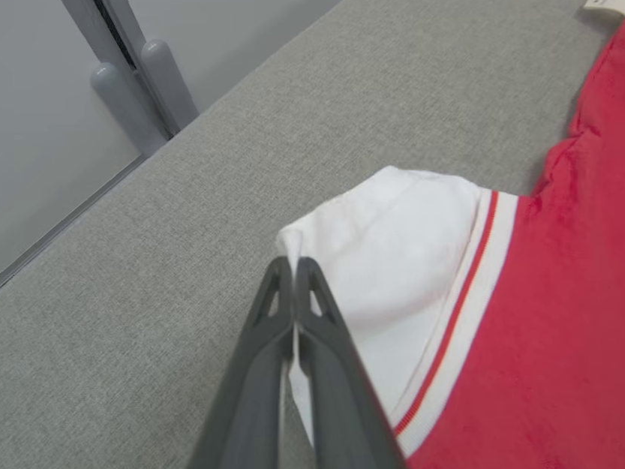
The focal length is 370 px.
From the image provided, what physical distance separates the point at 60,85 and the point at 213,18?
0.235m

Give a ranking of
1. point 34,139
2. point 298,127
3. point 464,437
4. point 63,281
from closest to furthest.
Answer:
1. point 464,437
2. point 63,281
3. point 298,127
4. point 34,139

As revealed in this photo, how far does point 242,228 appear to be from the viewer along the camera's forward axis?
0.680ft

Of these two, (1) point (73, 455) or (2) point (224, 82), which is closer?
(1) point (73, 455)

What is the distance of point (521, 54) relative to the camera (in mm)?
276

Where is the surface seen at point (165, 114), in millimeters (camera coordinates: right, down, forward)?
(-229, -187, 562)

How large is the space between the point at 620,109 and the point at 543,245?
0.111m

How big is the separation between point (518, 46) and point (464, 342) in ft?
0.806

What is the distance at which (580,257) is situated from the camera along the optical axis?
0.173 metres

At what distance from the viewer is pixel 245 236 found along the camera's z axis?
8.04 inches

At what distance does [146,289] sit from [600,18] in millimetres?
393

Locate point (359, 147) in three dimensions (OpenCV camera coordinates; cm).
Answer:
(3.0, -5.5, 23.2)

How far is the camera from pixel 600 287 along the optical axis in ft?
0.546

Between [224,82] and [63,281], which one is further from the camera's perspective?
[224,82]

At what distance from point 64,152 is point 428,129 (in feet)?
1.547

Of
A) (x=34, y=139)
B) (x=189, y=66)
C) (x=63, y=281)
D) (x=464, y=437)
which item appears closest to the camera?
(x=464, y=437)

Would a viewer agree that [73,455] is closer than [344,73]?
Yes

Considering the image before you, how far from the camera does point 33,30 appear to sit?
36.3 cm

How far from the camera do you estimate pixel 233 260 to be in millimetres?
198

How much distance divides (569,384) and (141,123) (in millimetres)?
574

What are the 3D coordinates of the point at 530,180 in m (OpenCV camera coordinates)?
(0.130, -0.032, 0.220)

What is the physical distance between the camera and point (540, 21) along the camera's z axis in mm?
295

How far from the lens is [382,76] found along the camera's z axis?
263mm
